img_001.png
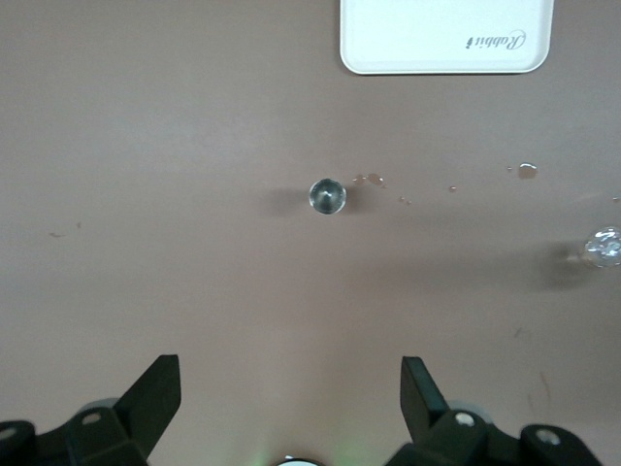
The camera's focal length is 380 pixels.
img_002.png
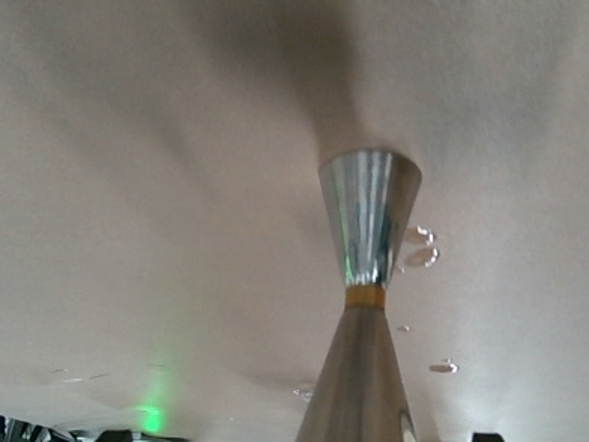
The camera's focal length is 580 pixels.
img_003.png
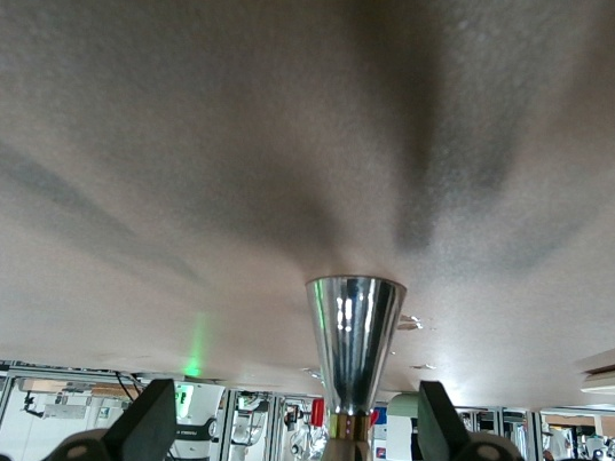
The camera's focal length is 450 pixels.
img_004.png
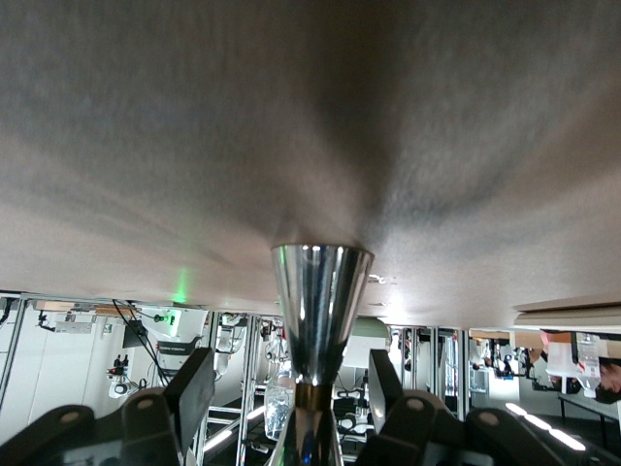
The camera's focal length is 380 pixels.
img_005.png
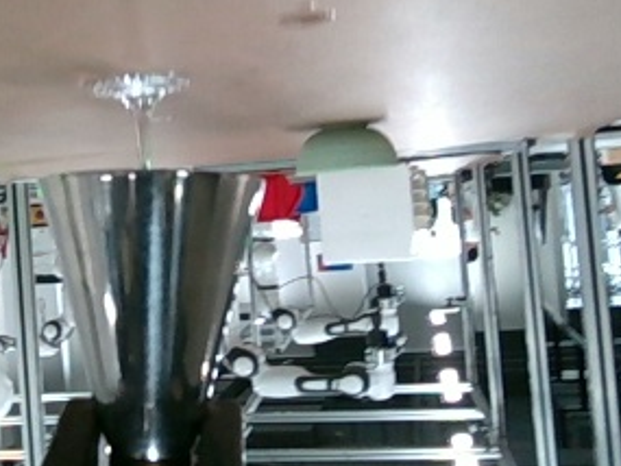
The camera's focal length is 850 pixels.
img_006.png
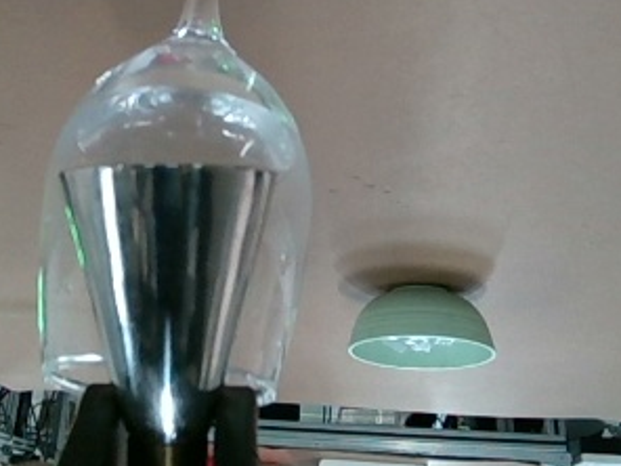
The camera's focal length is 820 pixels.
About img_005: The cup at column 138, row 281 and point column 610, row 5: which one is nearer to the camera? cup at column 138, row 281
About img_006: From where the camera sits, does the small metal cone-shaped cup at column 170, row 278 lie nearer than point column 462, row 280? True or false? True
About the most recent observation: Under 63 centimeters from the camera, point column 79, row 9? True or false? True
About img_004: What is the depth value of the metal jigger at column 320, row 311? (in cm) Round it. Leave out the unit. 13
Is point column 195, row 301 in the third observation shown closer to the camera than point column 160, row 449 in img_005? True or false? False
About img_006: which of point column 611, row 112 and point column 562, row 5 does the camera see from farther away point column 611, row 112
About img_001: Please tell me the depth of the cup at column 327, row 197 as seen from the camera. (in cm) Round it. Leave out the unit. 54
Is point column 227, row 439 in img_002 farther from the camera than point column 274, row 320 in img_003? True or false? True
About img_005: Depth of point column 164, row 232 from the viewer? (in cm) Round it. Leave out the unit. 14
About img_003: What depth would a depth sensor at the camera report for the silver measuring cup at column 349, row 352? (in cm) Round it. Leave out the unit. 16
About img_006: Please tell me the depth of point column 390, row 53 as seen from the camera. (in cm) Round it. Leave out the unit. 41
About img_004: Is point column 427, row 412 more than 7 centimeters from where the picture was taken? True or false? True
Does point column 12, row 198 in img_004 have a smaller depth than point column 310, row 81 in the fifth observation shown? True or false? True
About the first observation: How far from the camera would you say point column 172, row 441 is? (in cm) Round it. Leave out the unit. 69
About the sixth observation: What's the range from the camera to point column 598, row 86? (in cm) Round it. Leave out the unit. 44
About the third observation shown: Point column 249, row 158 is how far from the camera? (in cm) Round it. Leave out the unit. 9
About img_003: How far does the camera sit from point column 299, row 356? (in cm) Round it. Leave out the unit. 44
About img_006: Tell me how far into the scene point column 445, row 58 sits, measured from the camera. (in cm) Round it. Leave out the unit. 41
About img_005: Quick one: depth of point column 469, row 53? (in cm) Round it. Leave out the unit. 56
